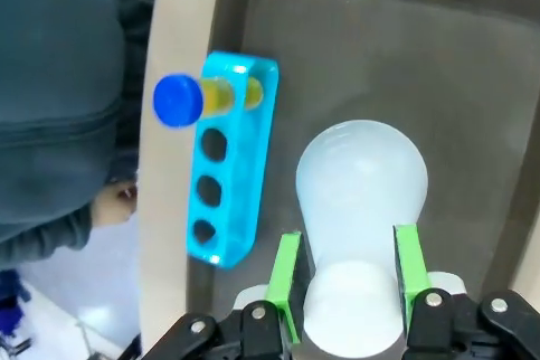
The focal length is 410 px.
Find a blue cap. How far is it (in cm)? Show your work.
Pixel: (178, 92)
Opposite edges: (178, 74), (178, 126)
Size in pixels = 126 - 74 = 52 px
Real size: about 3.3 cm
Depth = focal length * real size / size in pixels = 410 * 3.3 / 52 = 26.0 cm
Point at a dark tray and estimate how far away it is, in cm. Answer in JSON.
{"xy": [465, 67], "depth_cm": 29.4}
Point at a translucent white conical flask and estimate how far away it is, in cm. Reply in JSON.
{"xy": [361, 173], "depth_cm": 19.9}
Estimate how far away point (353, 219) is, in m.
0.171
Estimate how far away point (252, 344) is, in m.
0.094
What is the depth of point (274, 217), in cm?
36.2
